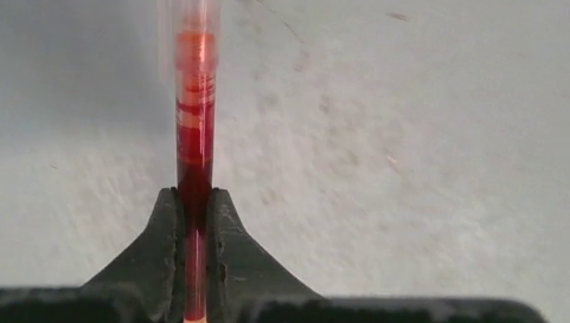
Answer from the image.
What's the distance to pixel (325, 239) from the camera position? [mm] -> 208 mm
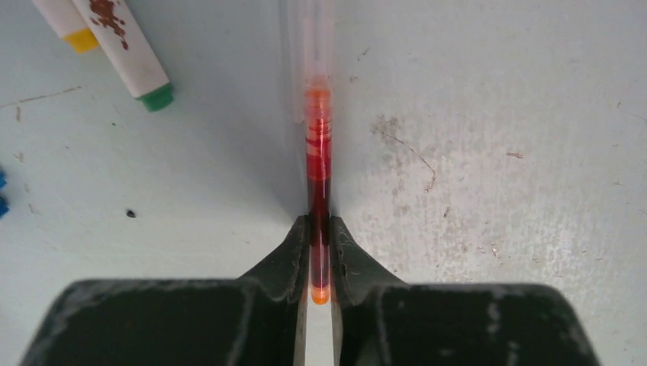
What's the distance to pixel (197, 347) from the camera position? [mm] -> 31 mm
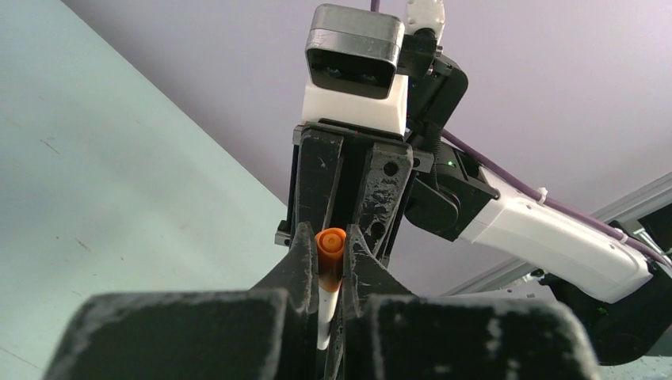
What's the distance to pixel (173, 284) from the camera position? [mm] -> 420 mm
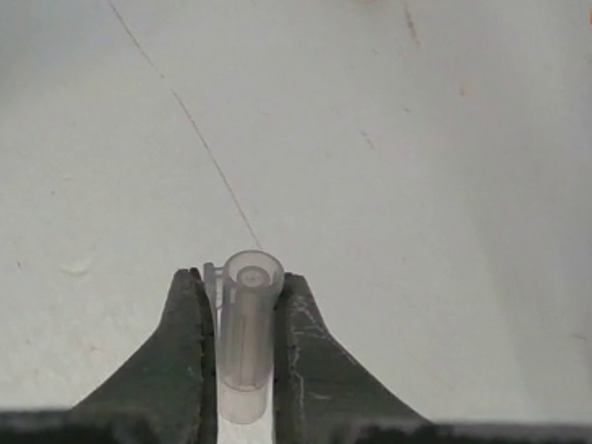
What's the distance to pixel (80, 119) from the camera position? [mm] -> 238 mm
